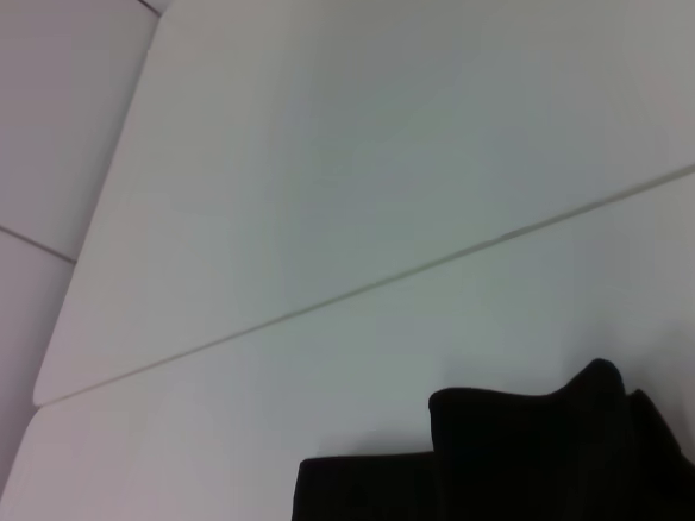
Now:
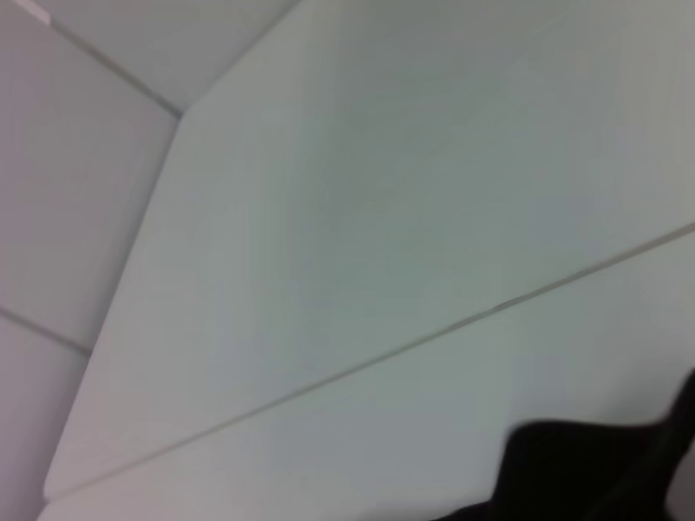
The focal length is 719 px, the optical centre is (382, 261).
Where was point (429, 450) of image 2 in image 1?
[427, 379]
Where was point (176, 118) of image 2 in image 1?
[156, 16]
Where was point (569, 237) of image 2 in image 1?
[576, 172]
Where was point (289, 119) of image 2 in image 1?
[279, 26]
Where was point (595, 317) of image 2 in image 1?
[600, 256]
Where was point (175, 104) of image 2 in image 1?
[154, 1]
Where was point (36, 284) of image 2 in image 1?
[16, 191]
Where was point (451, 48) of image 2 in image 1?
out of view
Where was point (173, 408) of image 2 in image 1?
[164, 323]
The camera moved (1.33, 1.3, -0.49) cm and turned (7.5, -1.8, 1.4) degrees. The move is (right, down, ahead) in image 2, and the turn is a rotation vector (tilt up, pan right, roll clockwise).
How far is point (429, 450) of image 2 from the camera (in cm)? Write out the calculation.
Match in image 1: (427, 379)
Lens distortion: small
With the camera's turn undone = (427, 379) rotated by (-7.5, 1.8, -1.4) degrees = (456, 477)
Parallax in x = 456 - 429 = 27 px
Pixels from centre = 456 - 382 = 74 px
Depth = (focal length * move right - pixels from centre * move ahead) / parallax = (719 * 1.33 - 74 * (-0.49)) / 27 = (956.27 - (-36.26)) / 27 = 992.53 / 27 = 36.8 cm
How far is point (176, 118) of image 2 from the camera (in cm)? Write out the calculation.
Match in image 1: (156, 16)
Lens distortion: small
With the camera's turn undone = (156, 16) rotated by (-7.5, 1.8, -1.4) degrees = (183, 124)
Parallax in x = 183 - 176 = 7 px, too small to triangulate
Depth by eye ~ 105.2 cm
